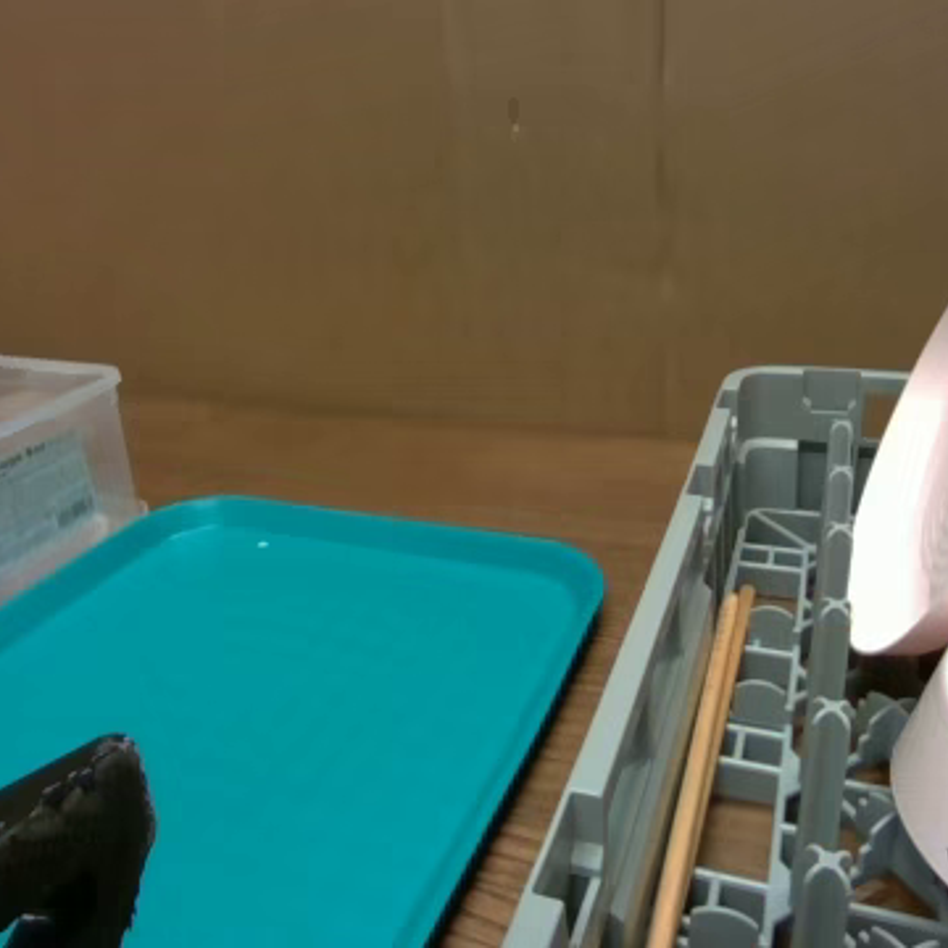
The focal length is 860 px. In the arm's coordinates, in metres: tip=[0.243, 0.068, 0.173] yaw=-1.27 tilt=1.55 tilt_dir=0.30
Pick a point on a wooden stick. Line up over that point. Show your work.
Wooden stick: pixel (738, 604)
Going straight down, the gripper lands: below the image
Offset right in the image ≈ 0.079 m
Offset up in the image ≈ 0.264 m
Image right, in the arm's axes = (cos(yaw), sin(yaw)) = (cos(-1.27), sin(-1.27)) = (0.296, -0.955)
Image up, in the arm's axes = (-sin(yaw), cos(yaw)) = (0.955, 0.296)
Move = offset right · image right + offset up · image up = 0.079 · (0.296, -0.955) + 0.264 · (0.955, 0.296) = (0.276, 0.003) m
New position = tip + move = (0.243, 0.068) + (0.276, 0.003) = (0.519, 0.071) m
Length of the move = √(0.276² + 0.003²) = 0.276 m
Lined up already (within 0.02 m)? 0.276 ≥ 0.02, so no
